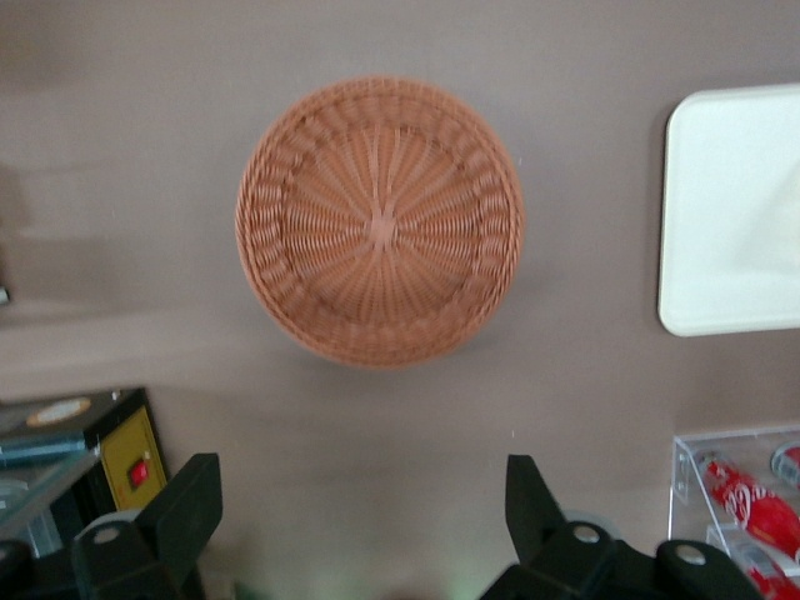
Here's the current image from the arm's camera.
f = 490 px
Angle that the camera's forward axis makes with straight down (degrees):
13
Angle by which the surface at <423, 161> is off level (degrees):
1
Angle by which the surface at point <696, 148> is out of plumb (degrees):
90
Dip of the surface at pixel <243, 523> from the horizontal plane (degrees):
0
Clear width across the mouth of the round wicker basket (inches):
10.9
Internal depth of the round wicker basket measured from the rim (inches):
1.8
